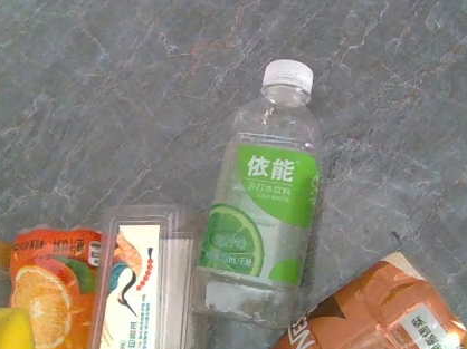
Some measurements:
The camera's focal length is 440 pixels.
does the gripper's pointing line pass within 3.5 centimetres of the green-labelled bottle at (266, 197)

No.

The green-labelled bottle at (266, 197) — how far ahead of the fingertips along the approach axis, in cm?

13.8 centimetres.

